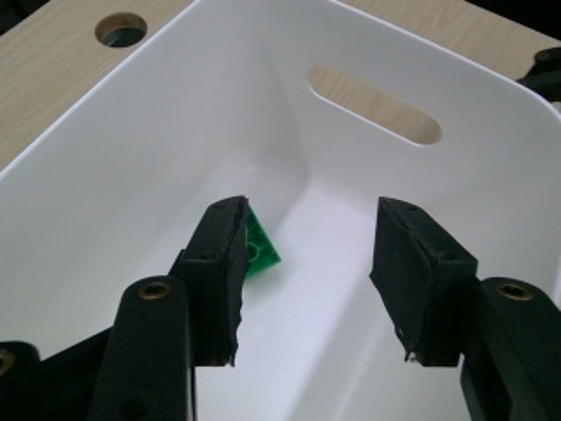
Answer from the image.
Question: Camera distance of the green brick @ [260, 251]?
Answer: Roughly 25.3 centimetres.

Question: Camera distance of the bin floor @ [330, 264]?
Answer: Roughly 27.5 centimetres.

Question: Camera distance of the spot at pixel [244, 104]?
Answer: Roughly 24.8 centimetres.

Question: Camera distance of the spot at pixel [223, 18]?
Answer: Roughly 19.1 centimetres.

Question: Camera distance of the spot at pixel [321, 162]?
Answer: Roughly 28.1 centimetres.

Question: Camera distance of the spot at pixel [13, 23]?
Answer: Roughly 116.8 centimetres.

